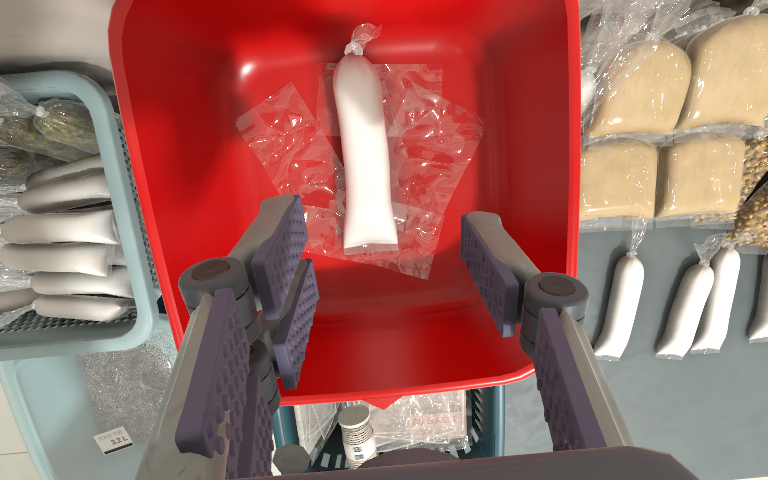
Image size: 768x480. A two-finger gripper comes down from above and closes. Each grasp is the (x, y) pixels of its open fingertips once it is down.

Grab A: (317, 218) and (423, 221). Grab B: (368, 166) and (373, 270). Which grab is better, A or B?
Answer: A

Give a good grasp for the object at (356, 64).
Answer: [[325, 158], [407, 155]]

